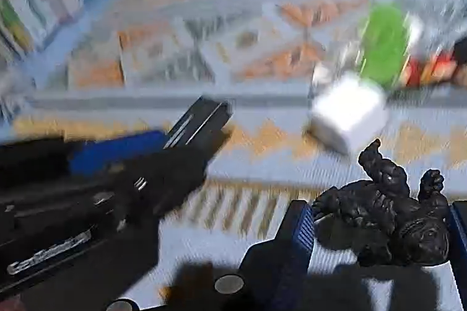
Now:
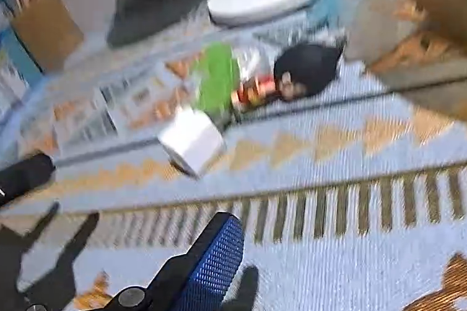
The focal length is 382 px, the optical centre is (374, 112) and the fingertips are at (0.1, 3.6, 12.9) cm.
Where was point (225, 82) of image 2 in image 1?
[396, 52]
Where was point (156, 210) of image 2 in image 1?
[290, 192]
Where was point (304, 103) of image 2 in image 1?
out of view
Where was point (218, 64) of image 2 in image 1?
[391, 31]
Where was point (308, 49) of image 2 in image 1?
out of view
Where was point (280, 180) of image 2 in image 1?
[466, 182]
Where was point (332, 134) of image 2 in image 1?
out of view
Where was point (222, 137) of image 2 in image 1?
[385, 116]
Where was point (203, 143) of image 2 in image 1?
[370, 122]
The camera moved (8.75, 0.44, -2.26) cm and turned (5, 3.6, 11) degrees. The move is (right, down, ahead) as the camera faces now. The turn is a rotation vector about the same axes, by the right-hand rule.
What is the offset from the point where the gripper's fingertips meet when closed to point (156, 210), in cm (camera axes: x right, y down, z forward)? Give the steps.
Match in image 1: (290, 192)
Lens distortion: too large to triangulate
Depth by eye ≈ 19.6 cm
Right of the camera ≈ -13.1 cm
Down from the camera ≈ 5.9 cm
Offset = (right, down, depth) - fingertips = (-13.1, 5.9, 19.6) - (0.1, 3.6, 12.9) = (-13.2, 2.3, 6.7) cm
If I closed now, would that point be between the fingertips? no
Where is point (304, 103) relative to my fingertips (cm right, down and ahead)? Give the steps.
Match in image 1: out of view, so can't triangulate
Depth by eye ≈ 23.4 cm
Right of the camera = (x - centre x) × depth / focal length = (304 - 374) × 23.4 / 382 = -4.3 cm
Down from the camera = (y - centre y) × depth / focal length = (103 - 112) × 23.4 / 382 = -0.6 cm
Offset = (right, down, depth) - fingertips = (-4.3, -0.6, 23.4) - (0.1, 3.6, 12.9) = (-4.4, -4.2, 10.5) cm
If I closed now, would that point be between the fingertips? no
